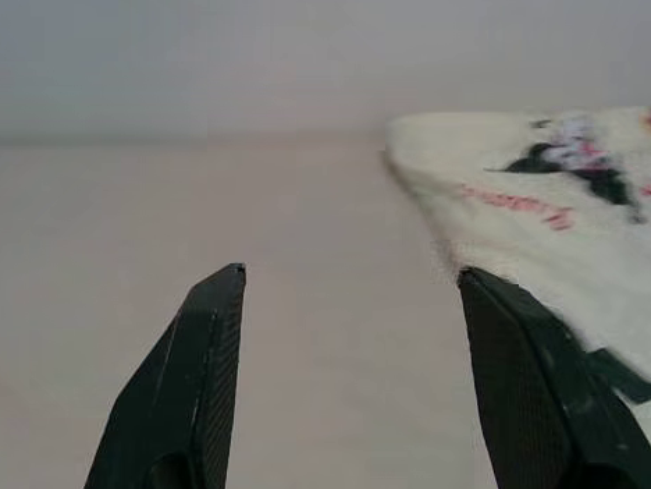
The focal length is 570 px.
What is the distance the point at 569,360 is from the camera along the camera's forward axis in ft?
0.26

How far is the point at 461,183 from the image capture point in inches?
30.41

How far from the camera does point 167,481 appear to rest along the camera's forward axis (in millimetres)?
68

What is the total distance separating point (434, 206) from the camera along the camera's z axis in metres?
0.77

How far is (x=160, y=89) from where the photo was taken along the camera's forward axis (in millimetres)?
870

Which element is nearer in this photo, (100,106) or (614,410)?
(614,410)

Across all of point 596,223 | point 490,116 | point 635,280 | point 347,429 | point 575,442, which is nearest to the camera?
point 575,442

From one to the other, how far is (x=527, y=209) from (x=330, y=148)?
1.103 ft

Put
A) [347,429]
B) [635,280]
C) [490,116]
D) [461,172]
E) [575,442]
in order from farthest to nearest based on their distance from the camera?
[490,116] > [461,172] > [635,280] > [347,429] > [575,442]

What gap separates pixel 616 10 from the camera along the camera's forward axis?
0.94 metres

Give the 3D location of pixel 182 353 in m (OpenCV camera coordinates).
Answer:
(-0.020, 0.015, 0.078)

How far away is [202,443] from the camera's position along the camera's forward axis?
70mm

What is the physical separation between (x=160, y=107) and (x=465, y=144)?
0.48 m

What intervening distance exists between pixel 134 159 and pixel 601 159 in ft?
2.30

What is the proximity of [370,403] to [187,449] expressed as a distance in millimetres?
489

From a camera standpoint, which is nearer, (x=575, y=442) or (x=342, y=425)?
(x=575, y=442)

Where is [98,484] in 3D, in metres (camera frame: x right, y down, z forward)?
(-0.025, 0.027, 0.063)

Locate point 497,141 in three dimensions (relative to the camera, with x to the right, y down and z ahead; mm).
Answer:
(259, -156, 861)

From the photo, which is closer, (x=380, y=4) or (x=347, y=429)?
(x=347, y=429)

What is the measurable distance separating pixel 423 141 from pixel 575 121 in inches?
9.89

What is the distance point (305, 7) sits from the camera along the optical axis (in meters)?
0.84

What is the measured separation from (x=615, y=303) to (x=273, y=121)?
57.4cm

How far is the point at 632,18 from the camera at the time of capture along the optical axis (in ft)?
3.11
